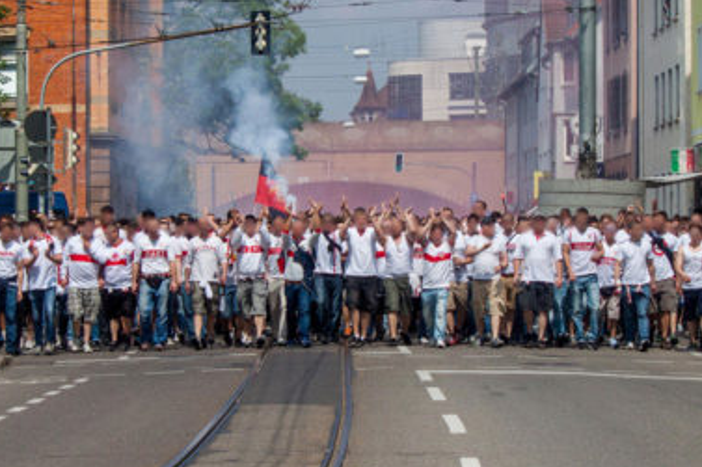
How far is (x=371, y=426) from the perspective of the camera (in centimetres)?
1479

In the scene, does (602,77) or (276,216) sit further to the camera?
(602,77)

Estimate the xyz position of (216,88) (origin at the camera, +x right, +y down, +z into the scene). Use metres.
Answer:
(-5.57, -6.04, 78.30)

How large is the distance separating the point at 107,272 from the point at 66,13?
127 feet

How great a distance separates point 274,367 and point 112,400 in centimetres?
399

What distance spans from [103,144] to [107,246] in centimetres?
3858

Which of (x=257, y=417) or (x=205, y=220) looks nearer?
(x=257, y=417)

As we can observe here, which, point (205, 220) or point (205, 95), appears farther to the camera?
point (205, 95)

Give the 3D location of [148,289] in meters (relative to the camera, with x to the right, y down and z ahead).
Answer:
(-2.85, 0.78, 26.38)

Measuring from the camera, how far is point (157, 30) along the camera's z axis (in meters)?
70.4

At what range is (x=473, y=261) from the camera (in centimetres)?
2676

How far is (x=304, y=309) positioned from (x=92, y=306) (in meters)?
3.00

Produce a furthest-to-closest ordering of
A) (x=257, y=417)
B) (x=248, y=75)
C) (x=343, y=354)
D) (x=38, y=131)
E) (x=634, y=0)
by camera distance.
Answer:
(x=248, y=75)
(x=634, y=0)
(x=38, y=131)
(x=343, y=354)
(x=257, y=417)

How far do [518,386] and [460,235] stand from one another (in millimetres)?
8268

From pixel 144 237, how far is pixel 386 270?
3.46 metres

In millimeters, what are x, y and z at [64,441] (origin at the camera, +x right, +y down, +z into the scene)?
(-2195, 1597, 14401)

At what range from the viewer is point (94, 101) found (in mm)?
64944

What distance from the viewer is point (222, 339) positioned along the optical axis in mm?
28850

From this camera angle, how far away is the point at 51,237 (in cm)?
2694

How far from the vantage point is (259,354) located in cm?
2427

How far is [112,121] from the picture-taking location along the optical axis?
65.4 meters

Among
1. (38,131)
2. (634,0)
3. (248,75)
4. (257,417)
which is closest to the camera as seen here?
(257,417)

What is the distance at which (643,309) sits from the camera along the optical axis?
84.7 feet
